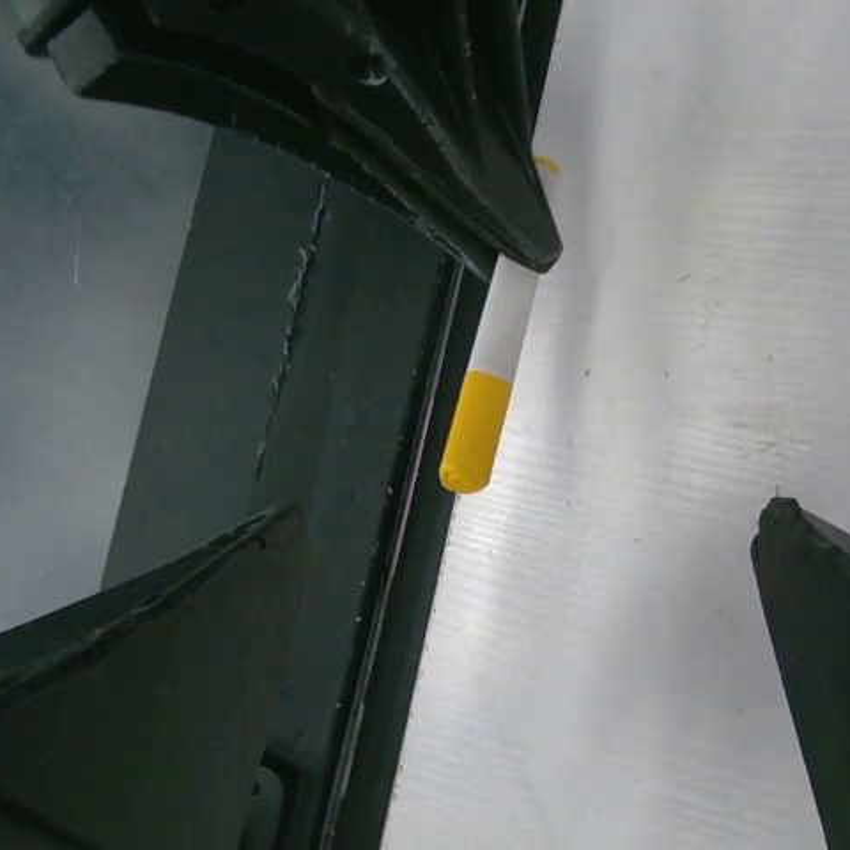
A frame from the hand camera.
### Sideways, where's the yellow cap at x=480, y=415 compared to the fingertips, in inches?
left by 0.5 inches

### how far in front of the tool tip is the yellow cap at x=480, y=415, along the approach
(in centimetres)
4.4 centimetres

